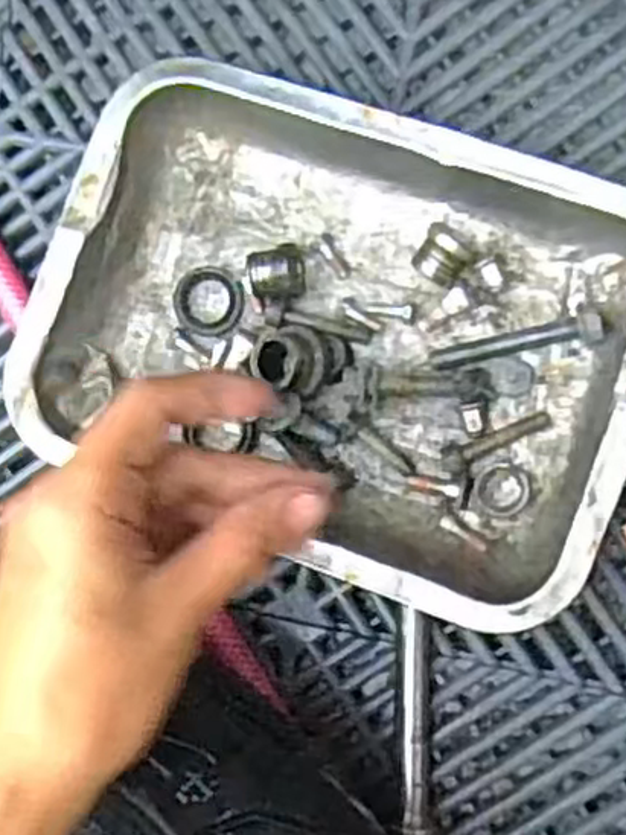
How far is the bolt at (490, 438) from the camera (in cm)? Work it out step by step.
Edge pixels: (445, 461), (550, 417)
Actual size ≈ 4.9 cm
Apparent size = sqrt((550 - 445)^2 + (461 - 417)^2) = 114 px
Focal length ≈ 990 px
Depth = focal length * actual size / apparent size = 990 * 4.9 / 114 = 42.6 cm
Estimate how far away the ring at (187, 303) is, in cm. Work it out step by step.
Edge pixels: (172, 302), (244, 302)
Actual size ≈ 3.3 cm
Apparent size = 244 - 172 = 72 px
Depth = focal length * actual size / apparent size = 990 * 3.3 / 72 = 45.4 cm
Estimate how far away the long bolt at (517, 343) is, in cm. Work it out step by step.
Edge pixels: (429, 356), (604, 323)
Actual size ≈ 7.7 cm
Apparent size = sqrt((604 - 429)^2 + (356 - 323)^2) = 178 px
Depth = focal length * actual size / apparent size = 990 * 7.7 / 178 = 42.8 cm
